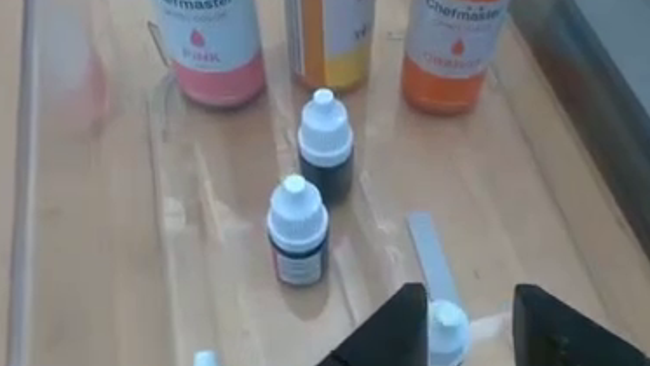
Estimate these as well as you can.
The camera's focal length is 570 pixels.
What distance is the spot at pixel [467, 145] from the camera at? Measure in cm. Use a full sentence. The spot at pixel [467, 145] has a depth from the camera of 22 cm.
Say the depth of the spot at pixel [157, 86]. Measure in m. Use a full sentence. The spot at pixel [157, 86] sits 0.24 m from the camera.
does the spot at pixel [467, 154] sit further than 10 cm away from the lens yes
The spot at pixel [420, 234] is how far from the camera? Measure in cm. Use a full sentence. From where the picture was taken, the spot at pixel [420, 234] is about 20 cm away.
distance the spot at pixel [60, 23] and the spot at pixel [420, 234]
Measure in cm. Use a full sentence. In the real scene, the spot at pixel [60, 23] and the spot at pixel [420, 234] are separated by 17 cm, point to point.
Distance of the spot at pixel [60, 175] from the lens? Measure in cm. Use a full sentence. In this image, the depth of the spot at pixel [60, 175] is roughly 21 cm.
